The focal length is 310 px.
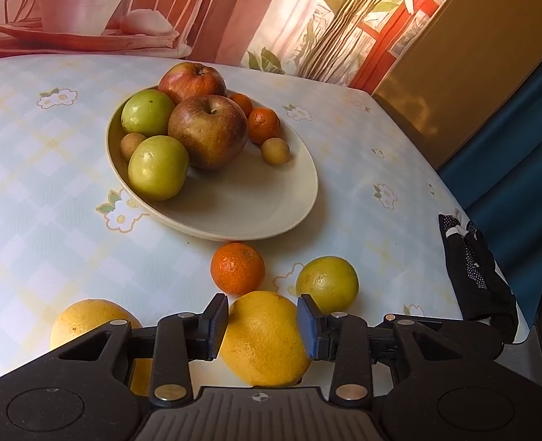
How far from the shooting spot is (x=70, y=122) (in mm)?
235

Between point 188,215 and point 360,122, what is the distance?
373 mm

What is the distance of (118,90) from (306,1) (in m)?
0.407

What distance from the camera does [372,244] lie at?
0.319 m

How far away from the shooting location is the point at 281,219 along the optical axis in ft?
0.855

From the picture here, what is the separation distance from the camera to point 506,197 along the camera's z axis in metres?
0.604

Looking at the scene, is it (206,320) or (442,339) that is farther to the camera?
(206,320)

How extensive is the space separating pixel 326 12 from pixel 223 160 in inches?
18.91

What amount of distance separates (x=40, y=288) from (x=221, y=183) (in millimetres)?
173

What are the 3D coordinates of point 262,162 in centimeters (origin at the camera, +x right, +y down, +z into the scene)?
(-0.8, -5.8, 30.6)

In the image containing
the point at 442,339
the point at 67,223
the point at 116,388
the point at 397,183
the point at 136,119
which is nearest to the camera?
the point at 116,388

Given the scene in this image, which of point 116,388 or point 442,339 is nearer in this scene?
point 116,388

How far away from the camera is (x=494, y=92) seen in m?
0.620

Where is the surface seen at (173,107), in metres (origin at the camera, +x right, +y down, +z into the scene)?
(-0.083, -0.098, 0.242)

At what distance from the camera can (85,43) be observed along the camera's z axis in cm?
37.1

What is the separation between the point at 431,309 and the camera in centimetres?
30.3

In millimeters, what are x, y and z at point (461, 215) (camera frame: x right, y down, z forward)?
(313, -10, 436)

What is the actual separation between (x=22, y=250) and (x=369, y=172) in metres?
0.398

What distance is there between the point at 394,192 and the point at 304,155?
0.550 ft

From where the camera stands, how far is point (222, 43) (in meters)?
0.507

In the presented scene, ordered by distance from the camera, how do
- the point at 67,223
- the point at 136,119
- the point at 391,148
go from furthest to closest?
the point at 391,148, the point at 136,119, the point at 67,223

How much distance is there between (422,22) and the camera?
1.858 feet

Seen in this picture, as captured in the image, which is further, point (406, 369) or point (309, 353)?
point (309, 353)
